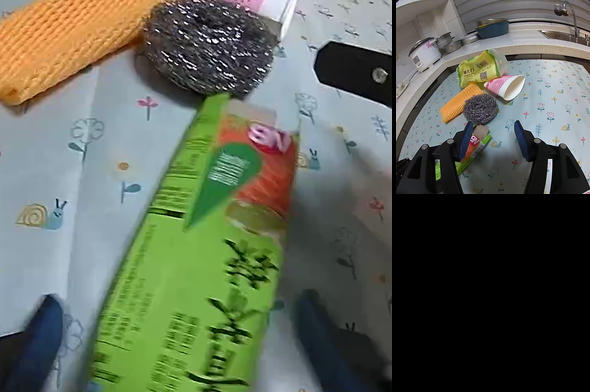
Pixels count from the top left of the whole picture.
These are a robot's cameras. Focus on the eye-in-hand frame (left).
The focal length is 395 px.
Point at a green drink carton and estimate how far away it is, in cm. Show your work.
Location: (190, 276)
Edges: (122, 259), (273, 303)
Apparent size = √((273 − 122)² + (303 − 259)²) = 157 px
Physical size ≈ 5.5 cm
Depth = focal length × physical size ÷ apparent size = 395 × 5.5 ÷ 157 = 13.8 cm
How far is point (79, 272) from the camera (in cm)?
14.7
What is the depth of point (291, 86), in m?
0.240
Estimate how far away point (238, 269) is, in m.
0.134
